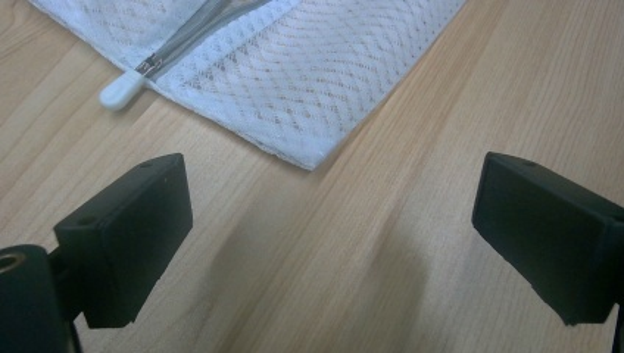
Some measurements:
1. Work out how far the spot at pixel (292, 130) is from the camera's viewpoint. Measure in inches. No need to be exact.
5 inches
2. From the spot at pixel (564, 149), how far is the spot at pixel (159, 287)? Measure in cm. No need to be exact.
17 centimeters
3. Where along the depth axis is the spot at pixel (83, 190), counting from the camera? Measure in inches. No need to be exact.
5 inches
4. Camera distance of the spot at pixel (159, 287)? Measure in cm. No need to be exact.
11 centimeters
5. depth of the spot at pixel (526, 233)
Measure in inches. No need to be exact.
3 inches
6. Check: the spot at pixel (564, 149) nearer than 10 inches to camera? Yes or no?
Yes
